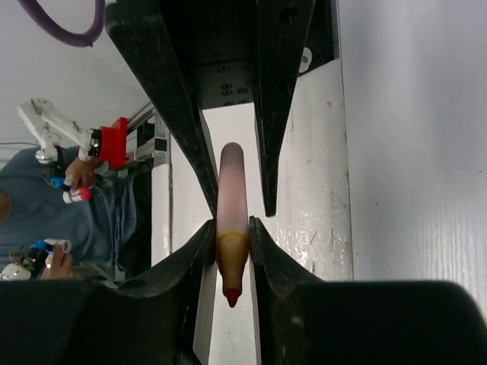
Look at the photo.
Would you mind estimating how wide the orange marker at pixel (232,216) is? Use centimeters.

1.4 cm

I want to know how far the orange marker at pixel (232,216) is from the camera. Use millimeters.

134 mm

